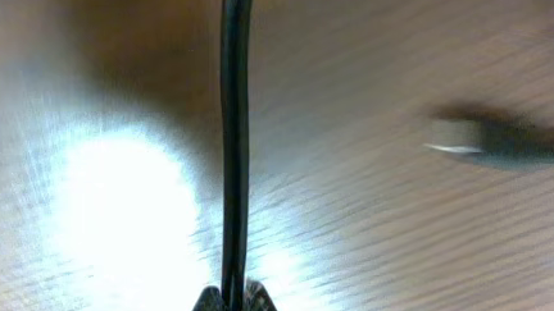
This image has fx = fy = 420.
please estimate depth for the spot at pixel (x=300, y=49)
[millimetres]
104 millimetres.
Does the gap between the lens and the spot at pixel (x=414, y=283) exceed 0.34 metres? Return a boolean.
False
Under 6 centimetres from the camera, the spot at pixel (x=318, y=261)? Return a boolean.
False
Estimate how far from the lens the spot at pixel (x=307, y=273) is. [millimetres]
137 millimetres.
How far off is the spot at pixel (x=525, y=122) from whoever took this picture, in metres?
0.126 metres.
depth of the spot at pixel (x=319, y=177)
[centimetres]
12.1 centimetres.
